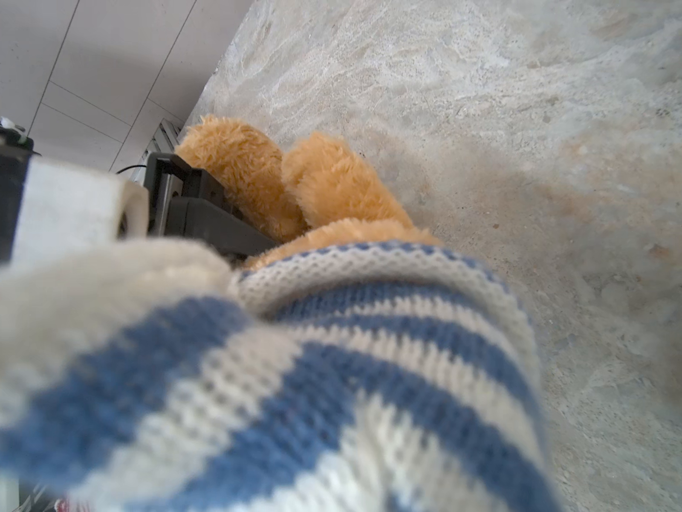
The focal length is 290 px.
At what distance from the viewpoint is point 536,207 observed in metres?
0.232

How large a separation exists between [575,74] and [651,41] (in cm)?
3.7

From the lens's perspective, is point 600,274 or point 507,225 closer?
point 600,274

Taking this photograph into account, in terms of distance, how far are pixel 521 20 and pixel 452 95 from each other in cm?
6.7

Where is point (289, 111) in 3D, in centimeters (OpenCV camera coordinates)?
(-7.1, -17.6, 38.5)

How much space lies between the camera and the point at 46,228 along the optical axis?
3.30 inches

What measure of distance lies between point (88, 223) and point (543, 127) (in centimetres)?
29.3

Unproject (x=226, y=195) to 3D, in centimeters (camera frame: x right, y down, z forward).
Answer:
(-8.2, -3.9, 19.8)

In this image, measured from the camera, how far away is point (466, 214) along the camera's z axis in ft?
0.835

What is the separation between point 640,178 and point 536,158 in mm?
58

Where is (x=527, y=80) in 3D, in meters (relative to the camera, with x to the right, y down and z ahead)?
(0.145, -0.128, 0.253)

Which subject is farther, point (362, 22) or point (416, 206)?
point (362, 22)

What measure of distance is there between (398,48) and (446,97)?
3.29 inches

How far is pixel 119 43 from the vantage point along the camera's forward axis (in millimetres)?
455

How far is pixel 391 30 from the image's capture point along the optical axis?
32.8 centimetres

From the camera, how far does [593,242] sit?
0.213 m

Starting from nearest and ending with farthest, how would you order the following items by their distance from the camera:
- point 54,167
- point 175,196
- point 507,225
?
point 54,167, point 175,196, point 507,225

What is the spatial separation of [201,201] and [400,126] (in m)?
0.220

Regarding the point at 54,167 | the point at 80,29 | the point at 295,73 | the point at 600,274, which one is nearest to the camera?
the point at 54,167

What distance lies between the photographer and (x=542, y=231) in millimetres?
227

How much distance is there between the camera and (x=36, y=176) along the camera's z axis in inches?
3.19

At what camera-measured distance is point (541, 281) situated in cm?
22.1
